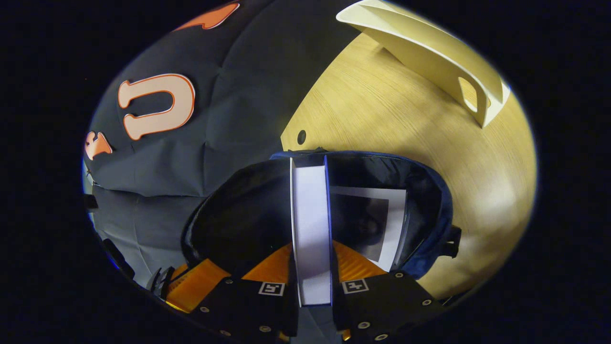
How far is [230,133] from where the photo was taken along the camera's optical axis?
1.720 feet

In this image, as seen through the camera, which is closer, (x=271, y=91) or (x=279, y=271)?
(x=279, y=271)

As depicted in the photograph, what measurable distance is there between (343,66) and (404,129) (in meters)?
0.301

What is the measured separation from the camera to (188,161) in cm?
50.4

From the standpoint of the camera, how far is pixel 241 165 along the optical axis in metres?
0.668

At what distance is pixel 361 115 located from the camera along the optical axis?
316 millimetres

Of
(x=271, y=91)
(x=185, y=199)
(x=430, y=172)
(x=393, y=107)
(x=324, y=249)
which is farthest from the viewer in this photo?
(x=185, y=199)

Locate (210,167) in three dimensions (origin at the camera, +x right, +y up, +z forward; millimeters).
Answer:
(-425, 41, 585)

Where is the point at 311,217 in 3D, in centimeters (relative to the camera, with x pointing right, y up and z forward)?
(0.5, -4.0, 12.6)

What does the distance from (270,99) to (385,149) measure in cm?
41.9

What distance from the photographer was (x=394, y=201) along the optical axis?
0.203 meters

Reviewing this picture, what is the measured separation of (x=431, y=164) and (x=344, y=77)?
34.7 cm

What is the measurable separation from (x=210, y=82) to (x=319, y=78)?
0.360 metres

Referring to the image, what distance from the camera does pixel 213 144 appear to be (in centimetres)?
52.5

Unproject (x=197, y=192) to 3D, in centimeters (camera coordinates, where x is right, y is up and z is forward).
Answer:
(-53.6, -9.5, 61.0)

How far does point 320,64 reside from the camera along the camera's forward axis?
36.8 centimetres

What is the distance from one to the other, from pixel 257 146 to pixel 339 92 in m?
0.431

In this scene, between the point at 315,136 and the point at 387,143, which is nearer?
the point at 387,143

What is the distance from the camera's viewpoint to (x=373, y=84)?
0.271 meters

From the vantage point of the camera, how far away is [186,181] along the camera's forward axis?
21.59 inches

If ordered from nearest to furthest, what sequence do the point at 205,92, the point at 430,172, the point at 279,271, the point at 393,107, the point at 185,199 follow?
the point at 279,271, the point at 430,172, the point at 393,107, the point at 205,92, the point at 185,199

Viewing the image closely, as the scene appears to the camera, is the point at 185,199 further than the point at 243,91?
Yes

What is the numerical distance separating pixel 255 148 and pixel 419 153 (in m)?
0.613
